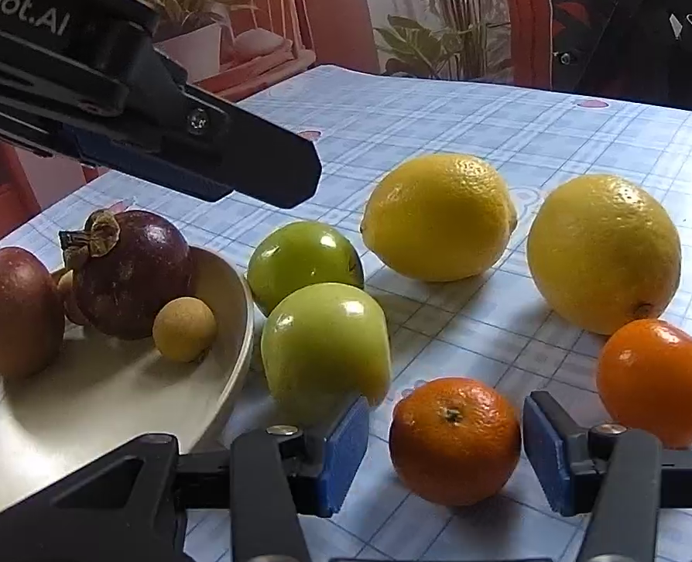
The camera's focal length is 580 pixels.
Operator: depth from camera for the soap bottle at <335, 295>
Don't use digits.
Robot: Not in this picture.
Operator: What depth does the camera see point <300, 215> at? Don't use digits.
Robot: Thirty-five centimetres.
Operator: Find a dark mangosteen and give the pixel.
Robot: <133, 274>
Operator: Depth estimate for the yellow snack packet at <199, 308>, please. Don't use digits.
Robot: No yellow snack packet in this image.
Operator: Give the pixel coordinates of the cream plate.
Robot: <21, 440>
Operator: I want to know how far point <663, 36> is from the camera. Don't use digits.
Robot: Eighty-nine centimetres.
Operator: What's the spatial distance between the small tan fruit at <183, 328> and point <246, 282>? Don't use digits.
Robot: Three centimetres.
